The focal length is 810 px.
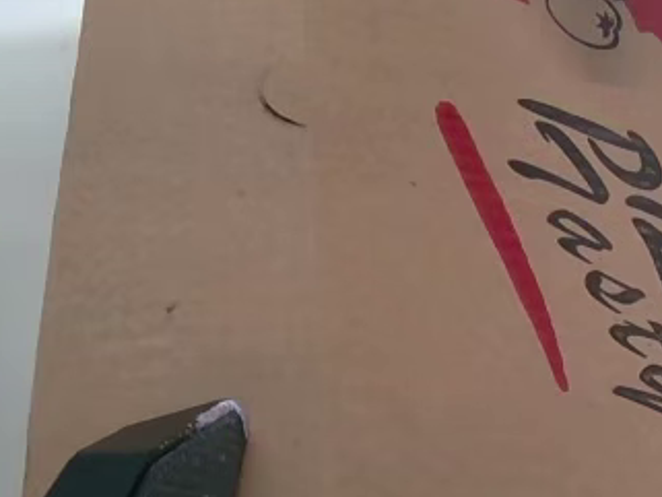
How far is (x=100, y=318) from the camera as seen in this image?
0.362 feet

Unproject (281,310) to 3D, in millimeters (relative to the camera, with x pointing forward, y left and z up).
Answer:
(112, 7, -9)

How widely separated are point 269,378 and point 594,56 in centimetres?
10.4

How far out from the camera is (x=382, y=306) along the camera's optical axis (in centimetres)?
11.4

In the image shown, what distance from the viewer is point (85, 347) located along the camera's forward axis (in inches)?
4.25

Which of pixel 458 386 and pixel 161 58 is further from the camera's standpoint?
pixel 161 58

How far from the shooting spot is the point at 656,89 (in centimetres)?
16.7

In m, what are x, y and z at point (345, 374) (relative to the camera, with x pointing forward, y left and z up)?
(0.107, -0.002, -0.017)

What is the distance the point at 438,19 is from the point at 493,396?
8.0cm

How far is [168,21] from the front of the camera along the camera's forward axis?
0.481ft

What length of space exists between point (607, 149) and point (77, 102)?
3.58 inches

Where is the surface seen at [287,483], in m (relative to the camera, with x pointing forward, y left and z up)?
(0.098, 0.005, -0.029)

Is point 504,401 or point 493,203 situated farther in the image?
point 493,203

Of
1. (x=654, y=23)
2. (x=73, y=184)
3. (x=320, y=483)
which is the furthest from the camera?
(x=654, y=23)

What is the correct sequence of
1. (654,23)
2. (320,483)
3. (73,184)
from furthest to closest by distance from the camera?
(654,23) → (73,184) → (320,483)

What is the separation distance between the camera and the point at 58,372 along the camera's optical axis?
4.17 inches

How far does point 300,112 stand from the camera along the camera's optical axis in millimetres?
135

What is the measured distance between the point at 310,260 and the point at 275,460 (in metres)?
0.030

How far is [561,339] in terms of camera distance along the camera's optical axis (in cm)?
11.8

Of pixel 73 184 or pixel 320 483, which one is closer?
pixel 320 483

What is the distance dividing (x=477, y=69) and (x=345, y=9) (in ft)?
0.086

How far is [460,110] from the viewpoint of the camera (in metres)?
0.144

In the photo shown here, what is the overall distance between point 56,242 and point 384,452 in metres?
0.054
